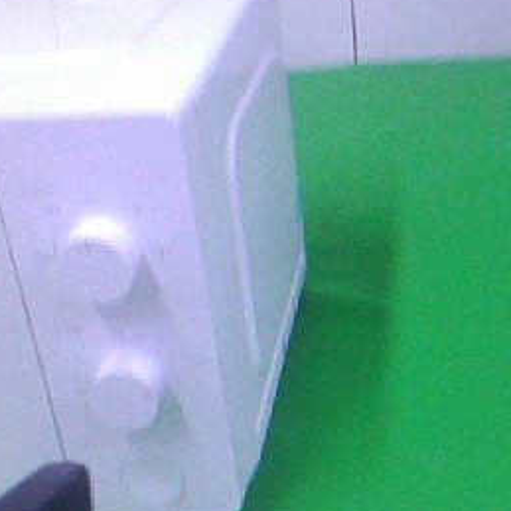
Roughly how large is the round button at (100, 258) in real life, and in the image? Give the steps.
Real size ~ 4.2 cm
Edge pixels: (83, 298), (117, 219)
Size in pixels = sqrt((117 - 83)**2 + (298 - 219)**2) = 86 px
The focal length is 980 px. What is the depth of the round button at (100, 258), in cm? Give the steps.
Distance = focal length * real size / size in pixels = 980 * 4.2 / 86 = 47.9 cm
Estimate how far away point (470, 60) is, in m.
1.203
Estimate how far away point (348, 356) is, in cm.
69.8
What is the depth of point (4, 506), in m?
0.097
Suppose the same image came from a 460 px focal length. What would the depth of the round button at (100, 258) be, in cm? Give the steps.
Distance = focal length * real size / size in pixels = 460 * 4.2 / 86 = 22.5 cm
